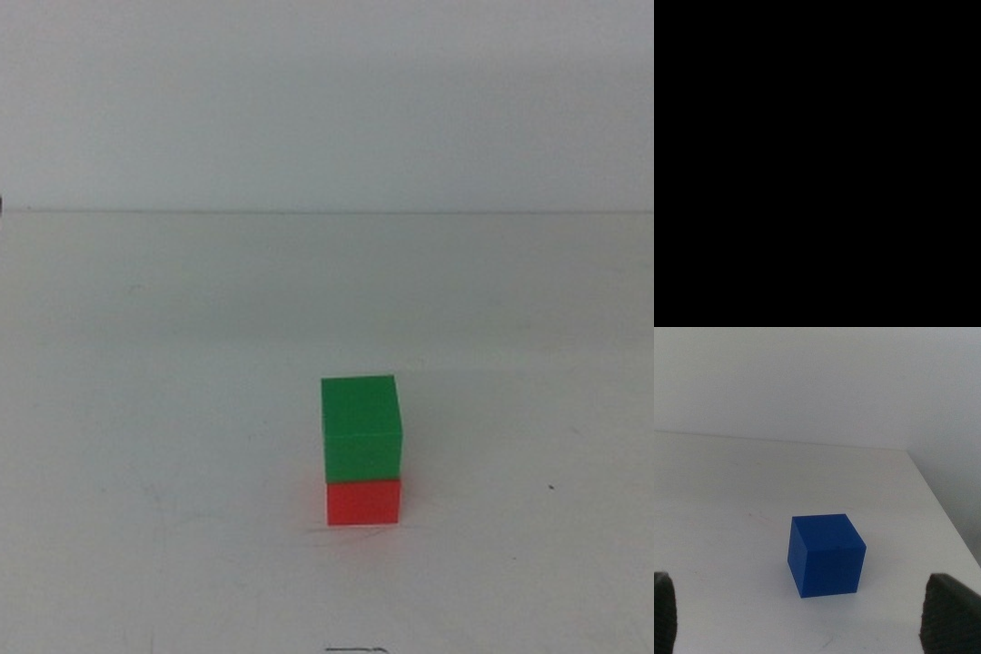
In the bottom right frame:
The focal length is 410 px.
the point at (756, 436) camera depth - 0.641 metres
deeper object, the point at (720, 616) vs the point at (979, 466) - the point at (979, 466)
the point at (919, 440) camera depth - 0.670 metres
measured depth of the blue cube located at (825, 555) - 0.331 metres
